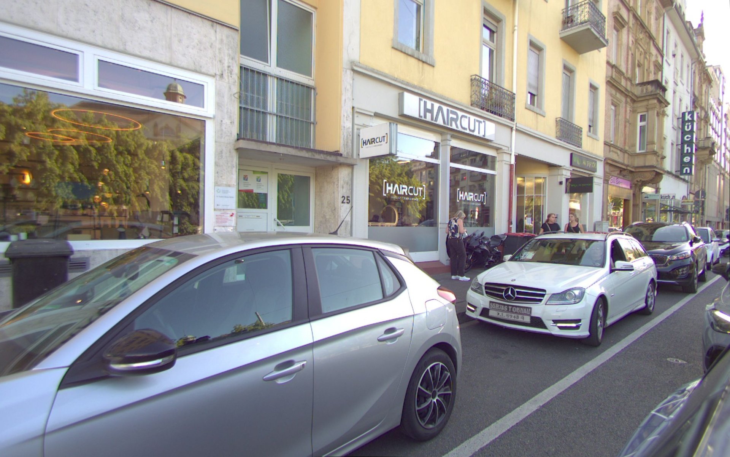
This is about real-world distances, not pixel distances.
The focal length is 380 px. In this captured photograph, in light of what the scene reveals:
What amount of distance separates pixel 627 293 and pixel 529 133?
8573mm

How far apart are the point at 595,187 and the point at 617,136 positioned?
14.2 ft

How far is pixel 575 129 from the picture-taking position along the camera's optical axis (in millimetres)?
15623

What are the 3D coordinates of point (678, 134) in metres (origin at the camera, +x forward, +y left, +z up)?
(28.83, -24.28, 6.58)

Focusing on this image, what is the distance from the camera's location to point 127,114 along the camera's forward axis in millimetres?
6072

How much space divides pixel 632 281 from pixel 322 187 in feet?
18.8

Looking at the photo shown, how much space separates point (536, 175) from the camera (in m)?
16.9

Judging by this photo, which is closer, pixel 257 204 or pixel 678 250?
pixel 257 204

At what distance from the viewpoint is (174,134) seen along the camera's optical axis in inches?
314

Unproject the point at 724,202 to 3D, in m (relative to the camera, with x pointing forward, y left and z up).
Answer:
(50.62, -48.83, 2.83)

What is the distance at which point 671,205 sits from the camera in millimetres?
27923

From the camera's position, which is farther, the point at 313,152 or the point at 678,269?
the point at 678,269

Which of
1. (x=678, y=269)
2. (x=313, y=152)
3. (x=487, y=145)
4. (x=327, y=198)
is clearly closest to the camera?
(x=313, y=152)

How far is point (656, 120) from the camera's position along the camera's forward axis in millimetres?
20544

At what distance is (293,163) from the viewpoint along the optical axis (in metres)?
7.97

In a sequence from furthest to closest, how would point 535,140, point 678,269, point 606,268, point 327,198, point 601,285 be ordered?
1. point 535,140
2. point 678,269
3. point 327,198
4. point 606,268
5. point 601,285

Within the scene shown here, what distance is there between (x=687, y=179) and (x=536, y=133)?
28.4 meters

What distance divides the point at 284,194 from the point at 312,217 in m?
1.51

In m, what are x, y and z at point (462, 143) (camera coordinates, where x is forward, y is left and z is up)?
(10.82, -2.94, 2.21)

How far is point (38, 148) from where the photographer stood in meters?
12.2

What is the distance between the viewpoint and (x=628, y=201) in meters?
21.3

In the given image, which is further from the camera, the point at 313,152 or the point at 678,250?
the point at 678,250

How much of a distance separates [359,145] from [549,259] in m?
4.23
